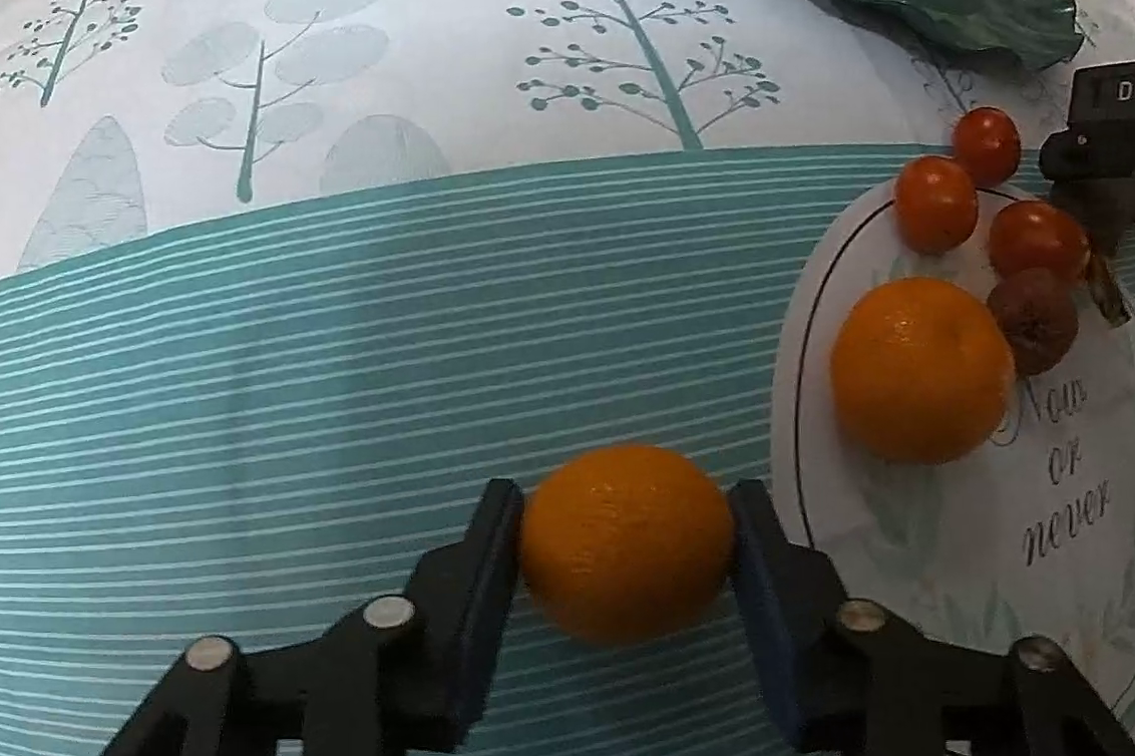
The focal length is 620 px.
Query: To grasp the small orange near (627, 538), what opening width is needed in centimetres?
Result: 3.7
Query: The small orange near (627, 538) or the white plate: which one is farther away from the camera?
Result: white plate
